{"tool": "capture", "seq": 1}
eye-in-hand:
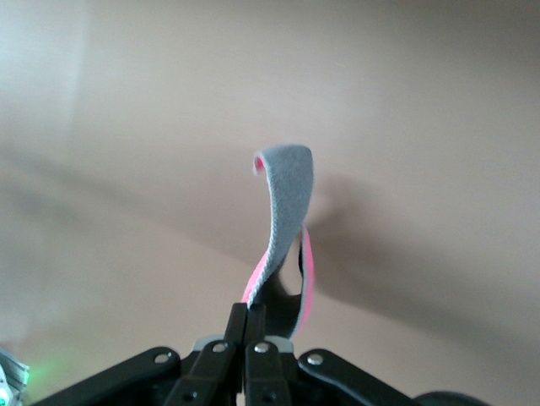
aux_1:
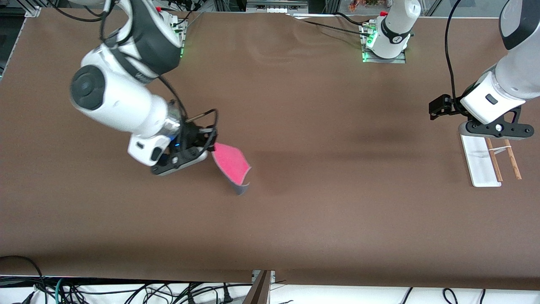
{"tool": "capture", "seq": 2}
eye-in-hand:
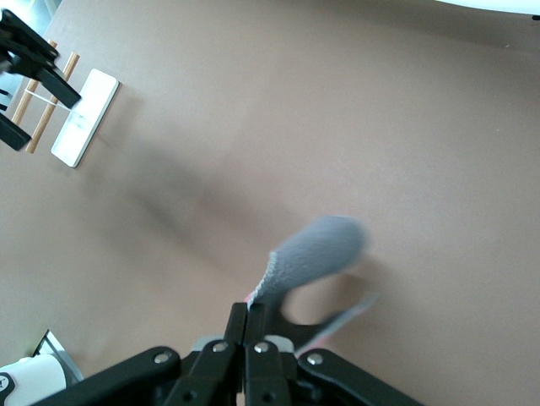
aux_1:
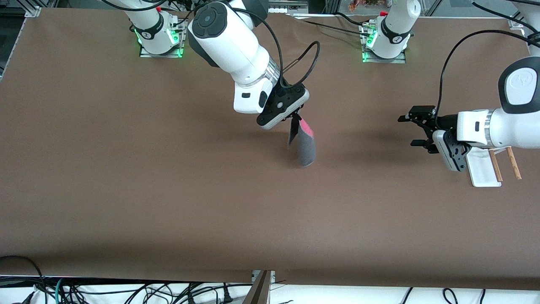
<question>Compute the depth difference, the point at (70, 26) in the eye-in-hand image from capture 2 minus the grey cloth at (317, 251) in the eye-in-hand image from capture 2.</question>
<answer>About 71.0 centimeters.</answer>
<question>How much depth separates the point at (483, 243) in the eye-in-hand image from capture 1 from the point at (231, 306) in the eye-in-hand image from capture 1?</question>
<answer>About 12.9 centimeters.</answer>
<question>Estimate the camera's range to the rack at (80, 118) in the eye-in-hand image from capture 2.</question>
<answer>About 82.7 centimeters.</answer>
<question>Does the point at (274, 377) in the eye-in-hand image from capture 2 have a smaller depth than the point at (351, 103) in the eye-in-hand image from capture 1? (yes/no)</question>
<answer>Yes.</answer>
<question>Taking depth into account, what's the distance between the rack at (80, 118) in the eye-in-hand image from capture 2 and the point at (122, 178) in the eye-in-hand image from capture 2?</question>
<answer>About 24.2 centimeters.</answer>
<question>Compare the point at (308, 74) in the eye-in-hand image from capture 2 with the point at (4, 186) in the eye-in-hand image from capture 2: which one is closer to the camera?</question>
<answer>The point at (308, 74) in the eye-in-hand image from capture 2.</answer>
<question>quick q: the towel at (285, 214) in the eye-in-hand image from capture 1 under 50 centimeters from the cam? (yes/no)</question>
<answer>Yes.</answer>
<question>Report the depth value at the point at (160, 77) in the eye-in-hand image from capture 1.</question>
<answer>About 56.1 centimeters.</answer>
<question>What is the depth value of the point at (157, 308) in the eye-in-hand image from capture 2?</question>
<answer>About 63.0 centimeters.</answer>
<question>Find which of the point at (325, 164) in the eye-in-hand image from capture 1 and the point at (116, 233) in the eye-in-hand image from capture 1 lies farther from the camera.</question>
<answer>The point at (116, 233) in the eye-in-hand image from capture 1.</answer>
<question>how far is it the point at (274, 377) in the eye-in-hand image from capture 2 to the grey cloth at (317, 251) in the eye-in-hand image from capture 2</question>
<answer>About 13.0 centimeters.</answer>
